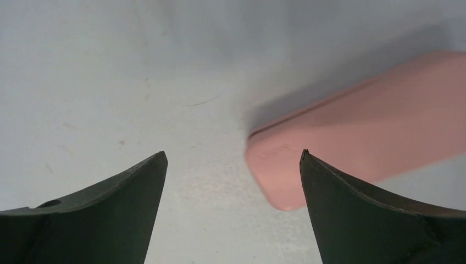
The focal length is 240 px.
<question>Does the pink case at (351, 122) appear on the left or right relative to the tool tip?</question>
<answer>Right.</answer>
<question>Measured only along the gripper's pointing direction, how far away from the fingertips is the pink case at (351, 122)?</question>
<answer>3 cm.</answer>
